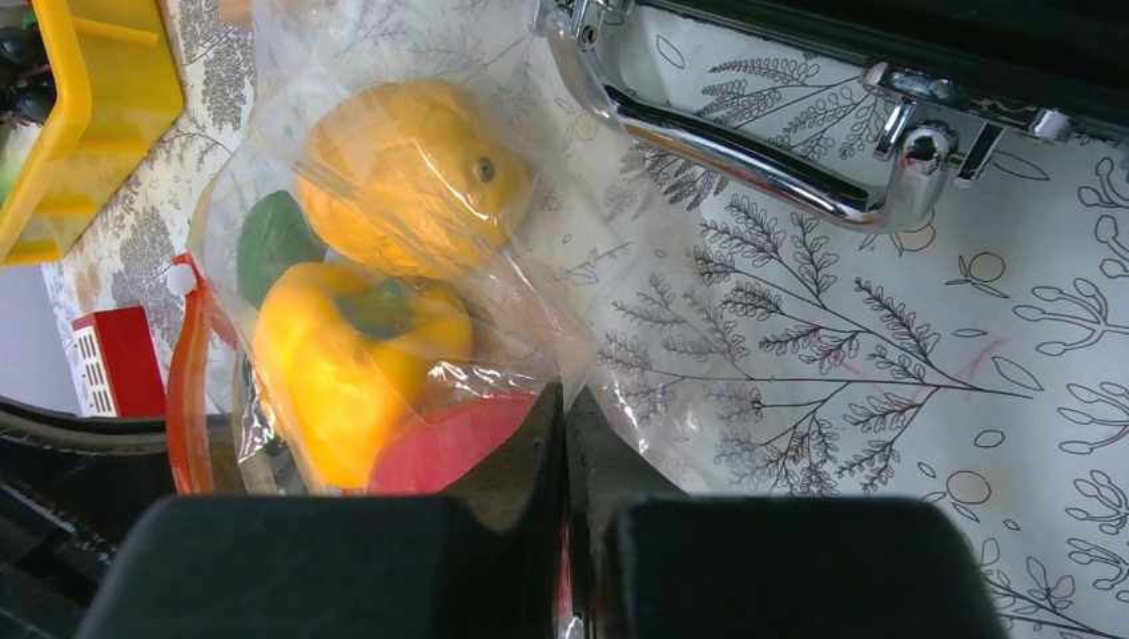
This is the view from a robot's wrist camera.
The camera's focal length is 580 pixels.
width (the fruit @ (x=405, y=140)) (inches): 2.5
the pepper @ (x=358, y=329) / the fruit @ (x=405, y=140) distance (inches): 2.2
